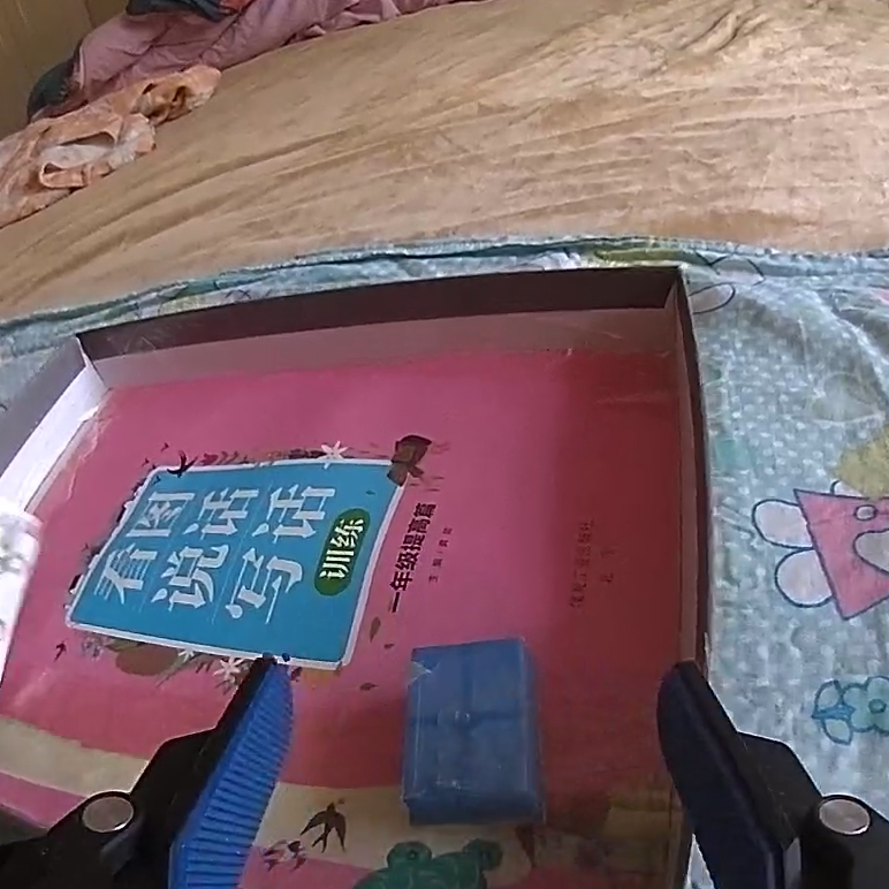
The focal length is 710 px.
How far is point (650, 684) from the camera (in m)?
0.177
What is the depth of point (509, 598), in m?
0.205
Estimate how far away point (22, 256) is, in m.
0.606
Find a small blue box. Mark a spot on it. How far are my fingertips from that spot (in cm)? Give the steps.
Where the fingertips would meet: at (479, 692), depth ~ 12.9 cm
Small blue box: at (470, 730), depth ~ 15.3 cm
Forward = object depth - fingertip depth = 15.3 - 12.9 = 2.4 cm
Right of the fingertips ~ -0.2 cm
Down from the fingertips ~ 1.6 cm
Straight-line distance = sqrt(forward**2 + right**2 + down**2) = sqrt(2.4**2 + (-0.2)**2 + 1.6**2) = 2.9 cm
